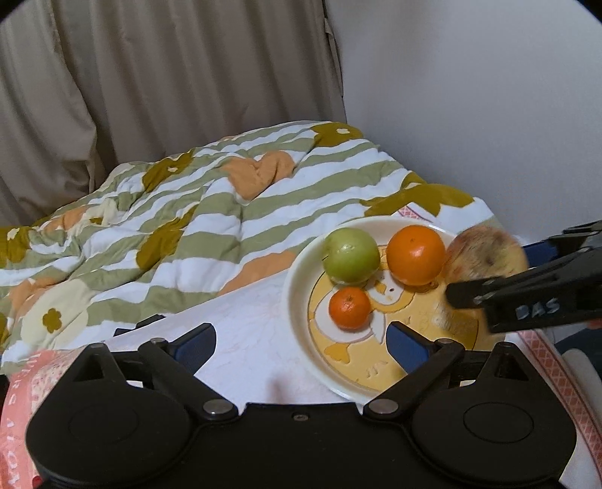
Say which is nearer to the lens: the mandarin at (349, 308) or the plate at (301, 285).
The mandarin is in front.

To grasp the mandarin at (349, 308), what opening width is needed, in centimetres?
I'd say 3.6 centimetres.

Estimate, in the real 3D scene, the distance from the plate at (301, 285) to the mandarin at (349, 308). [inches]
Around 2.2 inches.

